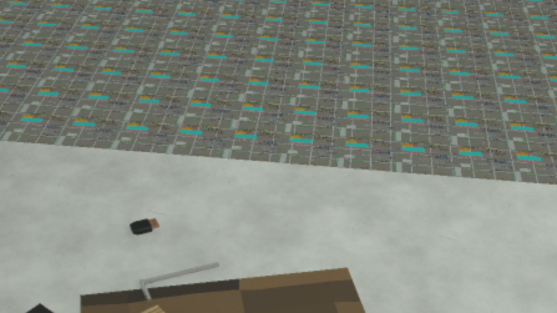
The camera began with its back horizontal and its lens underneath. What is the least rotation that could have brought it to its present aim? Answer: 57°
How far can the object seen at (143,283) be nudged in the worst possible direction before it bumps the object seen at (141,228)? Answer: 7.6 cm
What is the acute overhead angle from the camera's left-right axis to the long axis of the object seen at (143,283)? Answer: 23°
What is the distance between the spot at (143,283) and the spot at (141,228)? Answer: 8.8 cm
